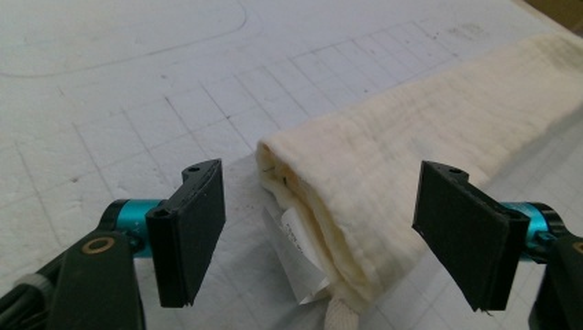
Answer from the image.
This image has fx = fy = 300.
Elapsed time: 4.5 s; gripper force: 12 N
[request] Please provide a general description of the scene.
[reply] A folded cream-coloured cloth with a white tag lies on a white surface marked with grid lines. Two black gripper jaws with teal parts are visible on either side of the view, with the end of the cloth between them.
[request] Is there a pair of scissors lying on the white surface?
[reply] No, there are no scissors on the white surface.
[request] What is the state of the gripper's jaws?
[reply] Open
[request] Guess how far the spot at pixel 299,223 is from the lens. I need it in cm. Digits only.
[reply] 10.4
[request] Camera-to-white label at 299,259 range in cm? Digits only.
[reply] 9.6
[request] Tell me the distance between the spot at pixel 73,124 and the spot at pixel 541,28. I need it in cm. Digits only.
[reply] 44.6
[request] Distance from the white label at 299,259 to the spot at pixel 62,98 in cm? Digits only.
[reply] 12.1
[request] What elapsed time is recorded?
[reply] The recorded elapsed time is 4.5 s.
